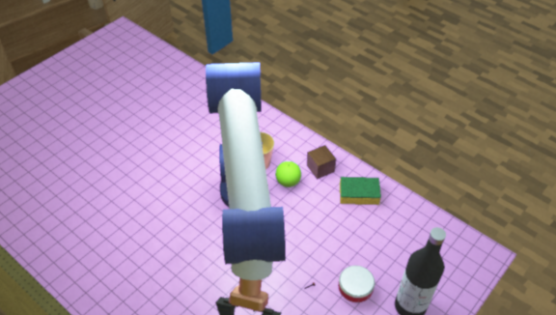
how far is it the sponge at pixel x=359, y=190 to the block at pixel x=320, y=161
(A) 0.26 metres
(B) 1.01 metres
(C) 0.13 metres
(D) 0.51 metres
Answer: C
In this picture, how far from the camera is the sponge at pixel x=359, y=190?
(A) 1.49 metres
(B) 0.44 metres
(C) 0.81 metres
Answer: A
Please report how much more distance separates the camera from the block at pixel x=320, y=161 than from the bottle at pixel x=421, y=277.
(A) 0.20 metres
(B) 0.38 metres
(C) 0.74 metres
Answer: B
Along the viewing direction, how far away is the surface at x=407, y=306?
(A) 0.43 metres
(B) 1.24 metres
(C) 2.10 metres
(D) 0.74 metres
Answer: B
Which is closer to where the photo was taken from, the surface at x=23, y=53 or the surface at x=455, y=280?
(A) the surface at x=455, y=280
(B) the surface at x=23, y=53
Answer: A
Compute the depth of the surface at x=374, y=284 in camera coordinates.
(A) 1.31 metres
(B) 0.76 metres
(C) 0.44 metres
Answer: A
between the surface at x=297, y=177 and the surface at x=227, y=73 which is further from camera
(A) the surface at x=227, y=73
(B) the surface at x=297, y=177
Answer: B
